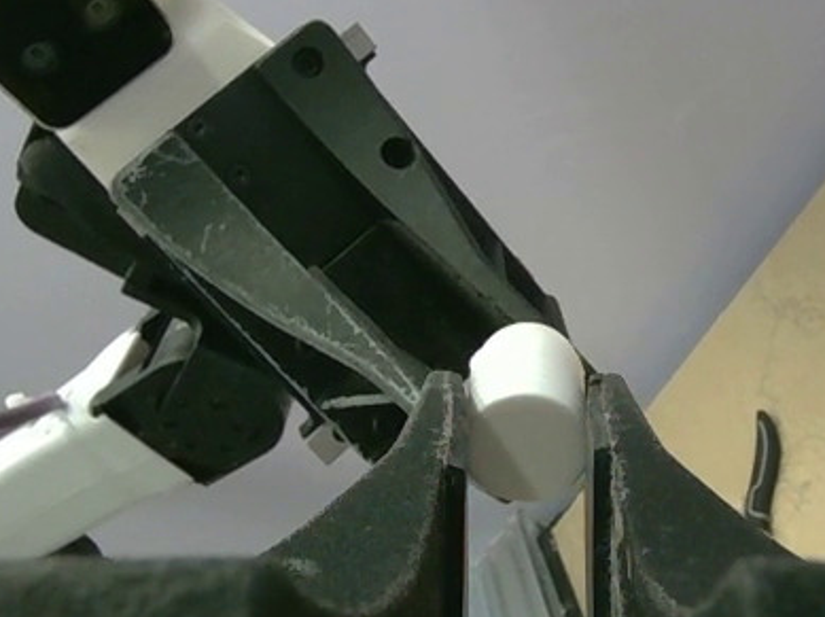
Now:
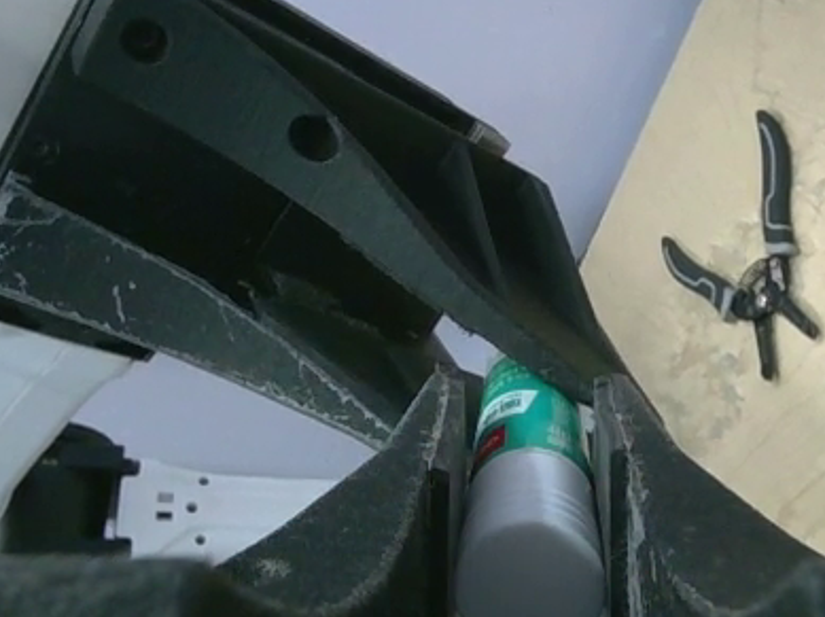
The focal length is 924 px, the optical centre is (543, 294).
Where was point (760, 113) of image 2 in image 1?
[760, 413]
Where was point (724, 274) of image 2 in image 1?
hidden
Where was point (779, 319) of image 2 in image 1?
hidden
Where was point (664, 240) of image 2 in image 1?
hidden
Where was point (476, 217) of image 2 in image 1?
moved
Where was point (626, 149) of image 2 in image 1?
hidden
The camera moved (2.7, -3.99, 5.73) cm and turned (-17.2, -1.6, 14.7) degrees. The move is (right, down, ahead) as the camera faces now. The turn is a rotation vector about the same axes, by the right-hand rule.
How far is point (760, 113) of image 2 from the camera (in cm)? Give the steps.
Match in image 1: (760, 413)
Lens distortion: small
With the camera's turn undone = (760, 413) rotated by (17.2, 1.6, -14.7) degrees = (779, 72)
Disparity in y = 72 - 113 = -41 px
Pixels from centre = 72 - 294 = -222 px
Depth = (focal length × move down - pixels from centre × move ahead) / disparity = (924 × (-3.99) - (-222) × 5.73) / (-41) = (-3686.76 - (-1272.06)) / (-41) = -2414.7 / (-41) = 58.9 cm
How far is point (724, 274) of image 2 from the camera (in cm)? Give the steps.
Match in image 1: hidden, so can't triangulate
Depth by eye ≈ 62.3 cm
